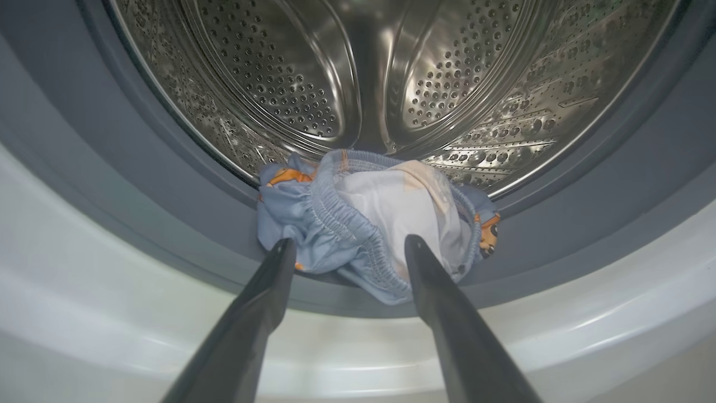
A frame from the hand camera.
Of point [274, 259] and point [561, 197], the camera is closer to point [274, 259].
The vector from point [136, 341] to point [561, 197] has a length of 25.9 cm.
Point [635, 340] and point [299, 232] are 23.4 cm apart.
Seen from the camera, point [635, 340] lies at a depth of 17.5 cm.
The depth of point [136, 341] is 13.8 cm.
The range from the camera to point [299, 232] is 14.7 cm.
